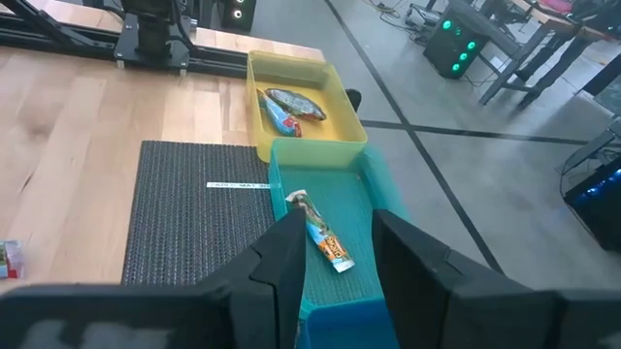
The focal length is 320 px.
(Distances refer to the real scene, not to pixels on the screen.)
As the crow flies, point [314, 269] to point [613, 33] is 3.78m.
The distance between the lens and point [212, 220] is 0.43m.
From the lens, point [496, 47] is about 3.48m away.
